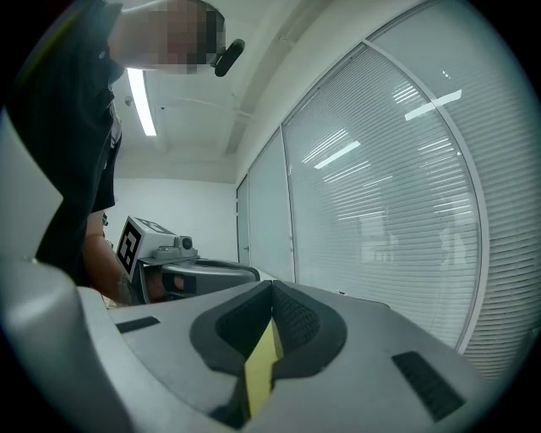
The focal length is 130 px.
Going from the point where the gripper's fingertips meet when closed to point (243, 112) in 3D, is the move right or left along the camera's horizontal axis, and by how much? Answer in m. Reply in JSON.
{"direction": "left", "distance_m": 0.452}

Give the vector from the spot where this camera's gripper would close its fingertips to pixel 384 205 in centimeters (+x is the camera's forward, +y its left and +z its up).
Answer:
(36.1, -51.7, 10.9)

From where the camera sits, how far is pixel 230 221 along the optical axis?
282.0 cm

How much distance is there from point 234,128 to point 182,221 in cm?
228.9

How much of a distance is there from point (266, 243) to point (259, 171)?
0.978 meters

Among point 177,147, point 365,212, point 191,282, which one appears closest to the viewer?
point 191,282

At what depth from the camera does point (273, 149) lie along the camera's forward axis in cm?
140.0

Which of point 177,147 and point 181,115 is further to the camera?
point 177,147

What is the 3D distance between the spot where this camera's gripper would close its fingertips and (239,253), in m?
2.729

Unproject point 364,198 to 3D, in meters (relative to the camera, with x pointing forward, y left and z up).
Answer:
(0.553, -0.466, 0.099)

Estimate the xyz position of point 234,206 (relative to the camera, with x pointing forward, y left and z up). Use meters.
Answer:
(2.917, 0.847, 0.268)

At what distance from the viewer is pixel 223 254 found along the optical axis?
2.639m

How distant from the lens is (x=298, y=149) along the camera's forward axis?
1.007 m

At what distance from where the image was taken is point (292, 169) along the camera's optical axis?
108.5cm

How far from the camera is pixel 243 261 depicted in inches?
95.77

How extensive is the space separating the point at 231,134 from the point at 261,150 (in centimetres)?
142.3

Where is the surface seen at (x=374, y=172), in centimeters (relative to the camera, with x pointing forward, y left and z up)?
(49.9, -49.9, 22.2)

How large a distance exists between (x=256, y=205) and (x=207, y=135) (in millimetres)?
2213

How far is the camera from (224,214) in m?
2.788

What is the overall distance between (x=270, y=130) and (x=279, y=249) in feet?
4.760

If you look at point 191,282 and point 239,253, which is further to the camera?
point 239,253

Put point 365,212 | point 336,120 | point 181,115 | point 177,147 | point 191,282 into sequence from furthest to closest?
point 177,147 → point 181,115 → point 336,120 → point 365,212 → point 191,282

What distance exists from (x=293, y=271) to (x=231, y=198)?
2.394 meters

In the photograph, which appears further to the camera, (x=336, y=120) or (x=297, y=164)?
(x=297, y=164)

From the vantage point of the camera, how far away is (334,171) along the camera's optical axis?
71.3 centimetres

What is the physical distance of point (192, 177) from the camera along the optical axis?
2581 millimetres

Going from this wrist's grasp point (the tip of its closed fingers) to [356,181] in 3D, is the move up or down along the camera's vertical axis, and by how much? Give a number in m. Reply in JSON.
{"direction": "up", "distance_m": 0.247}
